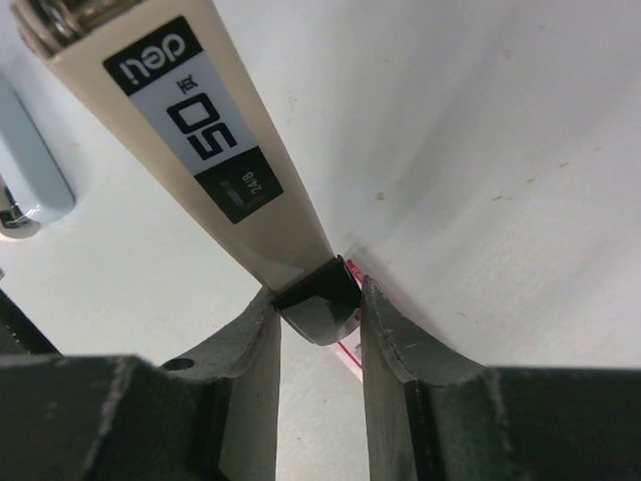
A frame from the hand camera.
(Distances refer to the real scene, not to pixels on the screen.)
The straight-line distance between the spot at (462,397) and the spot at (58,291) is 33.7 cm.
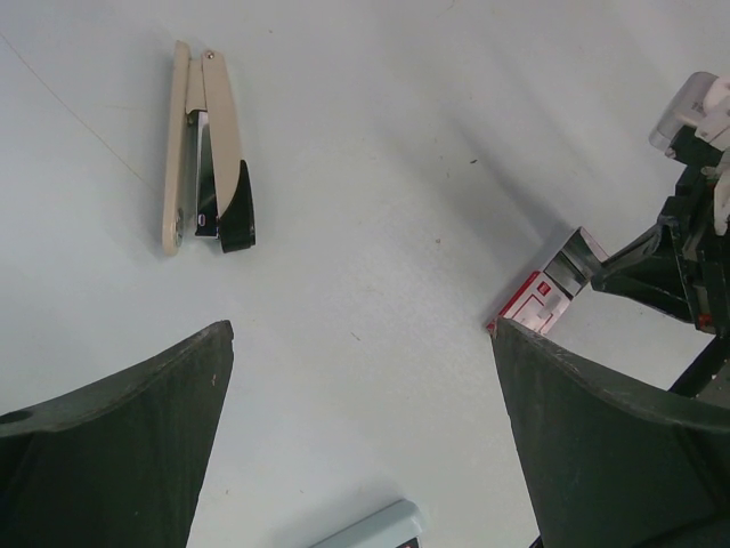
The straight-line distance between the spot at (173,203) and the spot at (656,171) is 42.0 cm.
